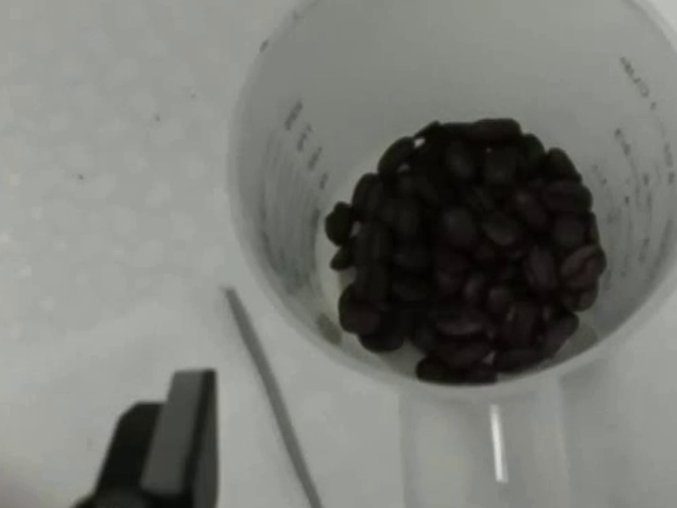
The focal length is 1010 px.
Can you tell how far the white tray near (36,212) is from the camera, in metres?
0.274 m or so.
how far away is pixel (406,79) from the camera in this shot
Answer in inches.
9.2 in from the camera.
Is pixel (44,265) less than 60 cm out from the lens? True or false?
true
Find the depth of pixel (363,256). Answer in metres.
About 0.250 m from the camera.
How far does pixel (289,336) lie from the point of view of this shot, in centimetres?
Somewhere near 25.9 cm.
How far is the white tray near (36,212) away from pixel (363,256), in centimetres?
About 9.3 cm.
